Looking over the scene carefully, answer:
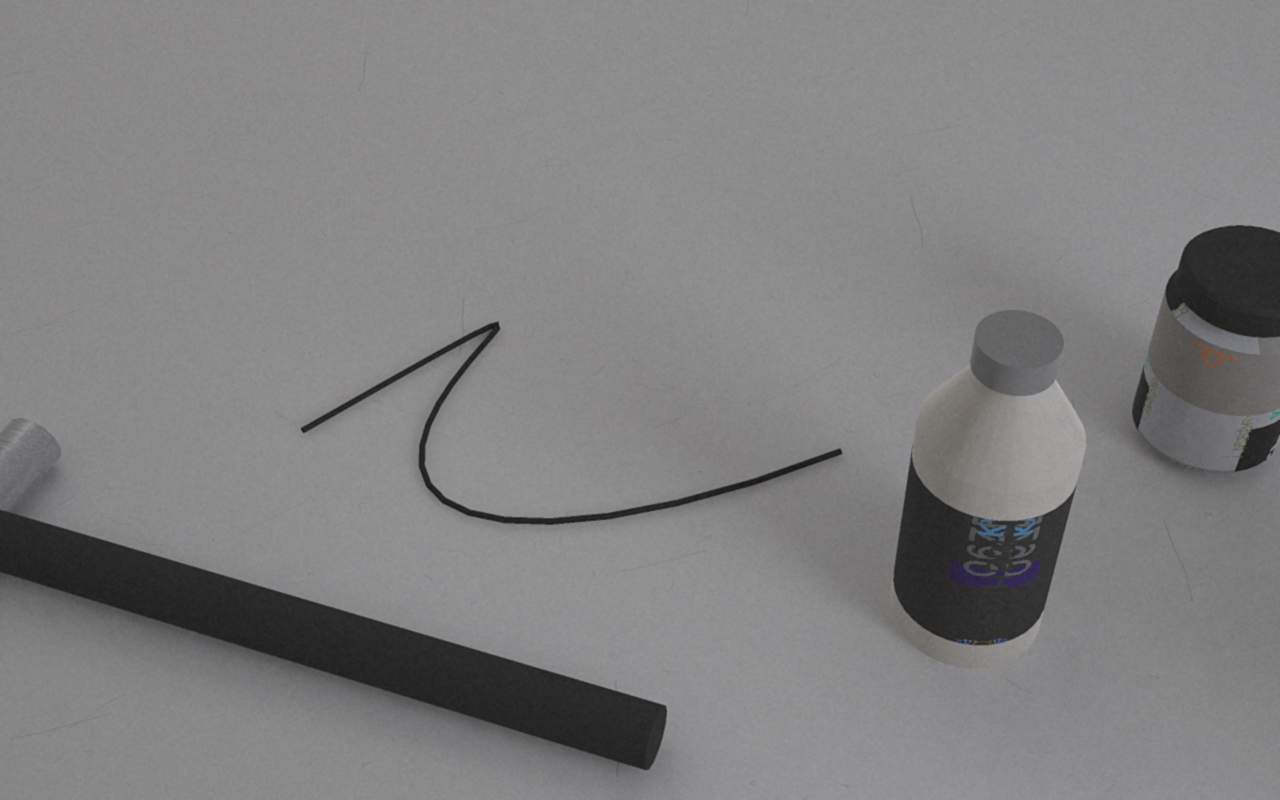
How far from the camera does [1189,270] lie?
2.074 feet

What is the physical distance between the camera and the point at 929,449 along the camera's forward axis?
21.65 inches

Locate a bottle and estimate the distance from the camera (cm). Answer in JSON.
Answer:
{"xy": [988, 497], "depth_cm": 54.0}

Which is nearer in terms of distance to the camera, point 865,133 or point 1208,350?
point 1208,350

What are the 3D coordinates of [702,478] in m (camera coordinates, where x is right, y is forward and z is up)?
(0.028, 0.684, -0.035)

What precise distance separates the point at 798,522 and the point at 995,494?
14.0cm

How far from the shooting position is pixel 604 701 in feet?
1.87

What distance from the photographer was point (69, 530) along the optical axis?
64.2 cm

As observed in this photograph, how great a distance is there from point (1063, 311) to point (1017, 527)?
240mm

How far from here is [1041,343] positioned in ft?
1.72

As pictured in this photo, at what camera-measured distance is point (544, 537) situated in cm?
66.1

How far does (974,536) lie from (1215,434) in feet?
0.54

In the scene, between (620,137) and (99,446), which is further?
(620,137)

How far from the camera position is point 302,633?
23.54 inches

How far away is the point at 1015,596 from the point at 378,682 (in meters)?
0.24

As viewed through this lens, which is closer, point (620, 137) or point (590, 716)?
point (590, 716)

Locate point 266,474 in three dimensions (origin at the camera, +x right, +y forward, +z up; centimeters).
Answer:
(-16.8, 69.2, -3.3)

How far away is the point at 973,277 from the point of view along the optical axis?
780 mm
